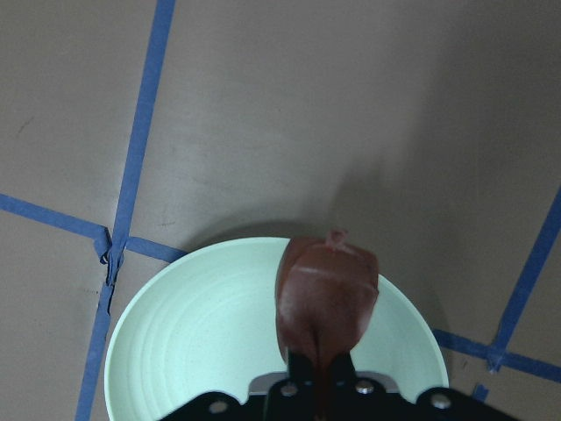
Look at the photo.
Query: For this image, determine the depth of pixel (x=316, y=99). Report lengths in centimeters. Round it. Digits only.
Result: 22
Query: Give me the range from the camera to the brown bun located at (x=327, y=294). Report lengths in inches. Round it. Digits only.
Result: 6
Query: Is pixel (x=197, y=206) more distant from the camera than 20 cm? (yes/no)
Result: Yes
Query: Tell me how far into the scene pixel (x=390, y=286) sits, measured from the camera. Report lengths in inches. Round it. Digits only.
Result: 8
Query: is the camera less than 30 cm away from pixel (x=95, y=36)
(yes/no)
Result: Yes
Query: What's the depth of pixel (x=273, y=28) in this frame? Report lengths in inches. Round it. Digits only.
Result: 9
